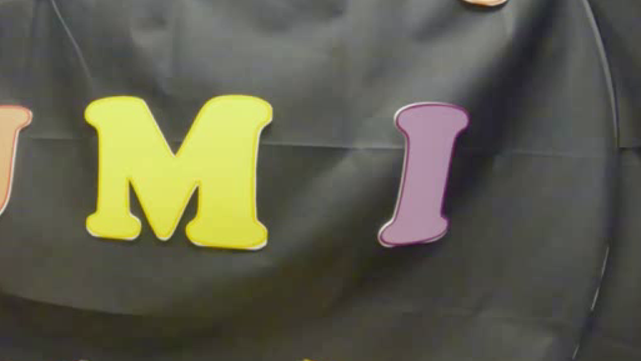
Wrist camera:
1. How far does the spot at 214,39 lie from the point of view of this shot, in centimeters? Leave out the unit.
74.3
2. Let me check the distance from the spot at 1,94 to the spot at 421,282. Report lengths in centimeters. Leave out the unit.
100.3
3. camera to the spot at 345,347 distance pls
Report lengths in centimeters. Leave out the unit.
77.1
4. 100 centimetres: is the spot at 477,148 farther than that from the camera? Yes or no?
no
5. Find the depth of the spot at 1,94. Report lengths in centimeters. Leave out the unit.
63.4
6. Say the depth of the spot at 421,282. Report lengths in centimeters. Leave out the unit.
79.5
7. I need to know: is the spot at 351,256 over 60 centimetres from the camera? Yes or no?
yes
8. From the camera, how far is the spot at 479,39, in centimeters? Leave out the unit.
85.0
